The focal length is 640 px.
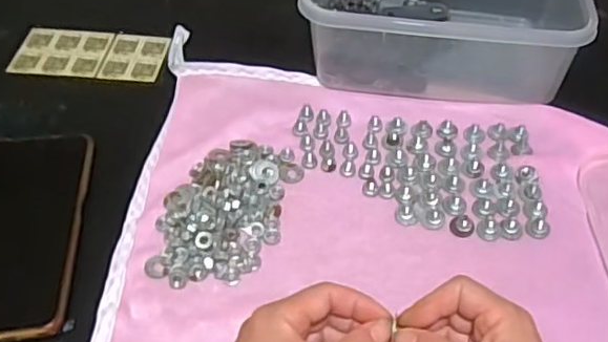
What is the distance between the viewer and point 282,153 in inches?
20.08

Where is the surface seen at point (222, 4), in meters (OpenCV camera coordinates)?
(-0.081, -0.168, 0.646)

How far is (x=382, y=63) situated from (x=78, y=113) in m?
0.257

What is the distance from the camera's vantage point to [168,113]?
1.760ft

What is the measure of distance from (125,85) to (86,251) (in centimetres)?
16.8

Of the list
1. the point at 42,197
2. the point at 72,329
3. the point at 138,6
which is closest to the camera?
the point at 72,329

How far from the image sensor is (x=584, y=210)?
466 mm

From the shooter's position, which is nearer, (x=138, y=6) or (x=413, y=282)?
(x=413, y=282)

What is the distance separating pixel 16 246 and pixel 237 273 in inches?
5.81

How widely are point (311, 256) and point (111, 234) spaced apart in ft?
0.455

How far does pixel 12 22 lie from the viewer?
625mm

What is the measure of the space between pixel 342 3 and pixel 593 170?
0.281m

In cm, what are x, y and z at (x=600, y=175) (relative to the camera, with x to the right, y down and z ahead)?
(23.5, 0.4, 48.1)

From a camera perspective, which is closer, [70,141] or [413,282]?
[413,282]

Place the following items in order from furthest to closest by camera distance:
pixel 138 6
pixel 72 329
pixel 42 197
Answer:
pixel 138 6, pixel 42 197, pixel 72 329

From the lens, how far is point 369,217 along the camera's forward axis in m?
0.471

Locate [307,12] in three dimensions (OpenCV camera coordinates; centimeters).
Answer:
(0.3, -12.8, 50.5)

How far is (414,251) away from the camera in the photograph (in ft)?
1.482

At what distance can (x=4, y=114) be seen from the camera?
0.552 meters

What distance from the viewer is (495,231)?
0.460 metres

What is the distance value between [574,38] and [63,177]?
15.94 inches

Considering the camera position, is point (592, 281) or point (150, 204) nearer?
point (592, 281)

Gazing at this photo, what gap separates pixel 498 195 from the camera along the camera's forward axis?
1.568 feet
